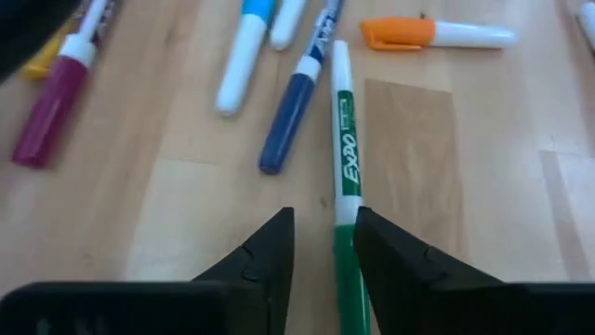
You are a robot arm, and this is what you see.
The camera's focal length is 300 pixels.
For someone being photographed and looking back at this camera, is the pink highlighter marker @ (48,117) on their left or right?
Right.
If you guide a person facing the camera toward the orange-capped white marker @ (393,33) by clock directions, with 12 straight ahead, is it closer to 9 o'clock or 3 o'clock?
9 o'clock.
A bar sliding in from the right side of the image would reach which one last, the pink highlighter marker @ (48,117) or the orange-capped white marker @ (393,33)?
The pink highlighter marker.
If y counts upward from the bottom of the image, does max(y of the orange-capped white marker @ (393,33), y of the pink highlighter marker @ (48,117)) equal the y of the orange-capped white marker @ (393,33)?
Yes.
